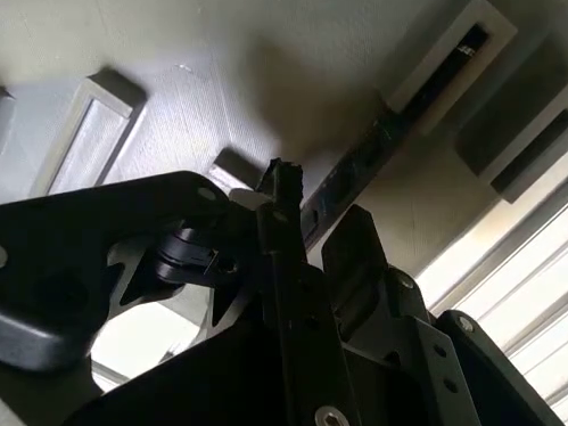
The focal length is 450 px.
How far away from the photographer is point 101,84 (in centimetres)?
14.6

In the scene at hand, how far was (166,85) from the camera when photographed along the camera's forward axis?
151mm

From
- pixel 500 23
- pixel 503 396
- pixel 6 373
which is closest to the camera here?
pixel 6 373

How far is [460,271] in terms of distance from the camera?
0.595 feet

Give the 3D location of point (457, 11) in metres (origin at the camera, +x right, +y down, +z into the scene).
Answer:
(0.048, -0.056, 0.126)

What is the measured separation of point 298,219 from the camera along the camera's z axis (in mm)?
113

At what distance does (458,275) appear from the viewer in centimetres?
18.2

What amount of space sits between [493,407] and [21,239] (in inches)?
3.69

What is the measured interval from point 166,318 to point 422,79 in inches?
5.80

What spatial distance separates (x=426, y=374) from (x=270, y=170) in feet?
0.30

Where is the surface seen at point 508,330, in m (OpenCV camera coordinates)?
(0.099, 0.052, 0.192)

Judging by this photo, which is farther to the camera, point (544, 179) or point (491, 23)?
point (544, 179)

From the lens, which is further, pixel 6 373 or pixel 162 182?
pixel 162 182

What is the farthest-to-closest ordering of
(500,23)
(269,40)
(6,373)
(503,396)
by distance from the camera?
(269,40) > (500,23) > (503,396) > (6,373)

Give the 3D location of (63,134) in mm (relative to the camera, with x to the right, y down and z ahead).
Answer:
(-74, -26, 154)

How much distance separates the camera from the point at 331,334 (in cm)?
8.0

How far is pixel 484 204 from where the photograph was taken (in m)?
0.17

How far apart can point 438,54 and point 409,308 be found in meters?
0.07

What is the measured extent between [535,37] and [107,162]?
14.5 centimetres

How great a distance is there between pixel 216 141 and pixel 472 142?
0.09 m

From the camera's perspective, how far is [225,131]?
15.6 centimetres

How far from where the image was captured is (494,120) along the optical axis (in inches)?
5.80

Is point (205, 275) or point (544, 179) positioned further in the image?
point (544, 179)
